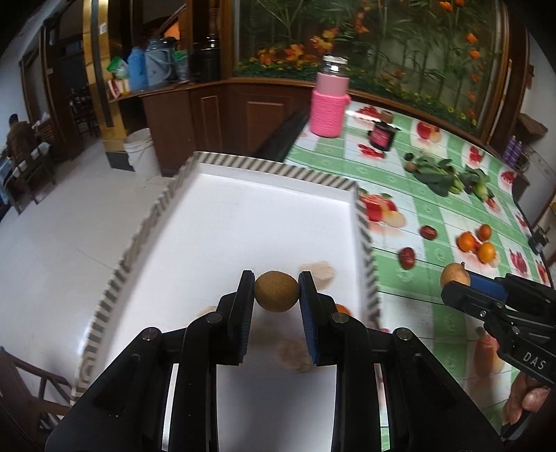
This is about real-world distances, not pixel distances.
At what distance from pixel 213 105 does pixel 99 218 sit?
1193 mm

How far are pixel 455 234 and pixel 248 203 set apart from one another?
337 millimetres

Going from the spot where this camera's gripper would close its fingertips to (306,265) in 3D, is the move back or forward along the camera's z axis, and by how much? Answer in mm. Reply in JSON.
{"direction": "forward", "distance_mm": 70}

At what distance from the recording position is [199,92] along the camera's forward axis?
106.4 cm

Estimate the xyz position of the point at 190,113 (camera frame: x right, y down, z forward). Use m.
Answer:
(-0.534, -0.717, 1.134)

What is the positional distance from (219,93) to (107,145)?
1341 millimetres

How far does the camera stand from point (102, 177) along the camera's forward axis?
5.230 ft

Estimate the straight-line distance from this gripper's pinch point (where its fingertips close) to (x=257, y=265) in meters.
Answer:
0.08

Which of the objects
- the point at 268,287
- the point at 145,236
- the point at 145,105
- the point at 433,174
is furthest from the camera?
the point at 145,105

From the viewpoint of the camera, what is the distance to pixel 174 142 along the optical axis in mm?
1319

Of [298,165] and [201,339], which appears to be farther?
[298,165]

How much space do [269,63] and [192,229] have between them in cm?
126.6

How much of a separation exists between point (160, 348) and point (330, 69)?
19.10 inches

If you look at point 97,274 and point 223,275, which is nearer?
point 223,275

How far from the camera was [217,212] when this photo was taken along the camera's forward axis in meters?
0.25

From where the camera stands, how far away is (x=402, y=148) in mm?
464

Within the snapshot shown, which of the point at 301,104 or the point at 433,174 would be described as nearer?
the point at 433,174

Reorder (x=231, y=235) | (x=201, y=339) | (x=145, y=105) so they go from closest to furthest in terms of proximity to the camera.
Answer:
(x=201, y=339), (x=231, y=235), (x=145, y=105)

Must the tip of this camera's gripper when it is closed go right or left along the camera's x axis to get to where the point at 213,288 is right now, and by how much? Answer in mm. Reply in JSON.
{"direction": "left", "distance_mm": 57}

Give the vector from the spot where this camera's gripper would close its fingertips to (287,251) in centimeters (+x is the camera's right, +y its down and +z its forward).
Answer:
(1.3, -0.9, 9.4)

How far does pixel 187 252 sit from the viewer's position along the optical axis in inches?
8.14

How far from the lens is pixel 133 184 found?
4.935 ft

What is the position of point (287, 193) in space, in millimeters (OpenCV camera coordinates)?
(15, -46, 284)

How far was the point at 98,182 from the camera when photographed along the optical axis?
1.54m

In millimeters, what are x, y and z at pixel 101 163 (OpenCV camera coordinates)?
(-2003, -732, 1789)

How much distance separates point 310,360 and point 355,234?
0.15 metres

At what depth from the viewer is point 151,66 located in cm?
89.0
